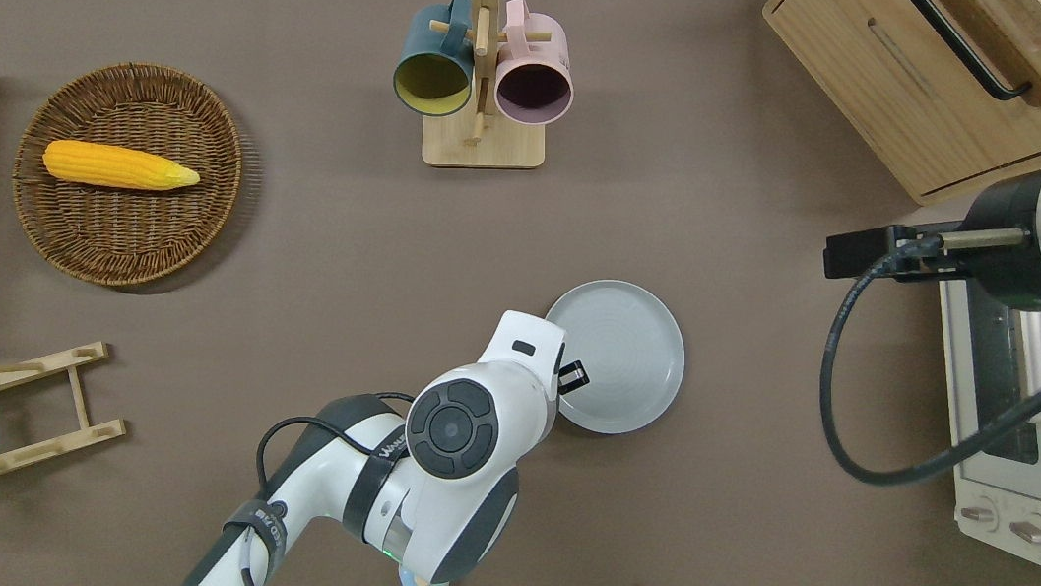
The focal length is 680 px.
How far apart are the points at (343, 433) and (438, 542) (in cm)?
11.5
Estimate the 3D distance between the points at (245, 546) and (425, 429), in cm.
14.3
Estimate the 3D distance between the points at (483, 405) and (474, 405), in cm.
0.6
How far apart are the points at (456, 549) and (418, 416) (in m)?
0.109
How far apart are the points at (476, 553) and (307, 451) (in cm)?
15.4
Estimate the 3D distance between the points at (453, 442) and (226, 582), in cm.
16.8
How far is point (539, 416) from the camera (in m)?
0.591
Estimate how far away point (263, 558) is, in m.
0.475
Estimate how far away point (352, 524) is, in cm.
54.5
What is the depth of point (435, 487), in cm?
49.2
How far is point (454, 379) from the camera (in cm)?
50.9
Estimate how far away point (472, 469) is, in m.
0.485
